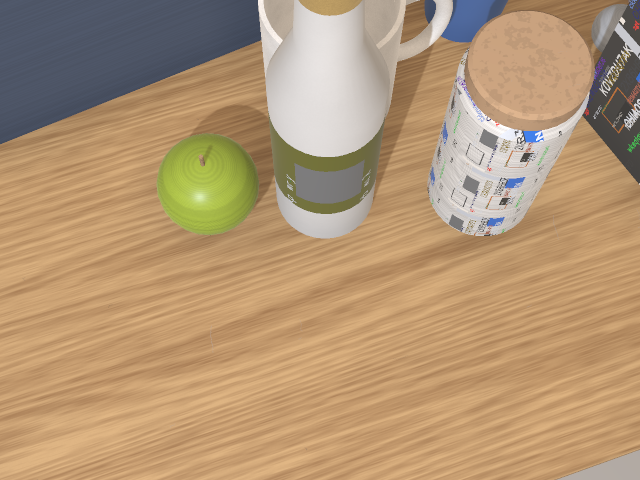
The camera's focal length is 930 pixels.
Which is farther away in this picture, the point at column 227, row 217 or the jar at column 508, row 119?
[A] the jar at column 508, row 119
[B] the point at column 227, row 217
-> B
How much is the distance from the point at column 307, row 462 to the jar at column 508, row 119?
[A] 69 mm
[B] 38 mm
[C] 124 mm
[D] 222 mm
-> D
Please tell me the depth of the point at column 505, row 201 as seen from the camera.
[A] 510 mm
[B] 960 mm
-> A
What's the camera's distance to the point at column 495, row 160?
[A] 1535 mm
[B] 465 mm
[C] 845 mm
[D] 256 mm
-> B
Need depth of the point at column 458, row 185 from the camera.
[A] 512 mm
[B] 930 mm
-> A
